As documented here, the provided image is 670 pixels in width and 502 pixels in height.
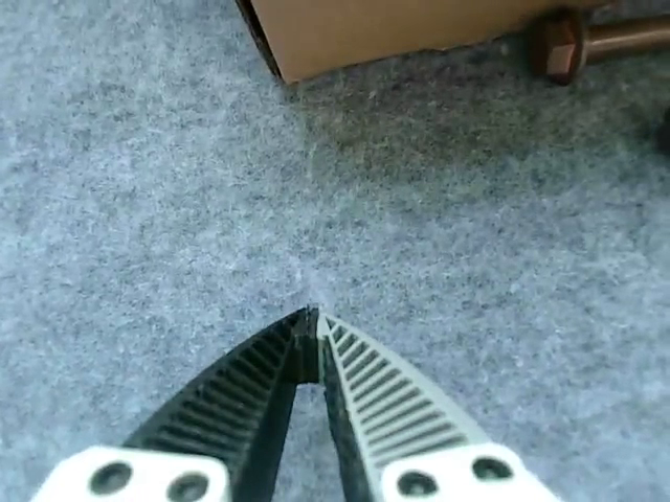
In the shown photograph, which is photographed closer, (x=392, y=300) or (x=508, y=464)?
(x=508, y=464)

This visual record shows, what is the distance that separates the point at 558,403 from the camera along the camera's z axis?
127 millimetres

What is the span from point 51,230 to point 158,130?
0.04 metres

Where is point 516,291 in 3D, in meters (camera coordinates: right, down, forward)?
(0.050, 0.011, 0.132)

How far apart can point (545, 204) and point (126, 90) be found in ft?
0.44

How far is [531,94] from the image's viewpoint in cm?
14.0

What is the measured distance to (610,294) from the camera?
0.13 metres

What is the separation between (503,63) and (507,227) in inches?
1.97

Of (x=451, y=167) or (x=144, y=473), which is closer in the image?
(x=144, y=473)

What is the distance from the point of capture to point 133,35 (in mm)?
155

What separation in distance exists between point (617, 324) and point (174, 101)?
0.15 metres

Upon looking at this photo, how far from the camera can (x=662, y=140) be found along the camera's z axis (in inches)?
5.22

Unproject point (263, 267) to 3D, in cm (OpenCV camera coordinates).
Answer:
(-2.1, 0.5, 13.9)

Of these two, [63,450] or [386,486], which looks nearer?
[386,486]

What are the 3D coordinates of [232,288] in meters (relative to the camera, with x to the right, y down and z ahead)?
(-0.030, 0.011, 0.139)

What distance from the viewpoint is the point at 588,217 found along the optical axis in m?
0.13

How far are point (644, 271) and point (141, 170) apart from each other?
14.9 centimetres

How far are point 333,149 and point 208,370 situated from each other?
0.246 ft

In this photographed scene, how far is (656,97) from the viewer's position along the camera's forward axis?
13.6 cm

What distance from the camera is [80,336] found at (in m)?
0.14

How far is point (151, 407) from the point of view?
0.449 feet
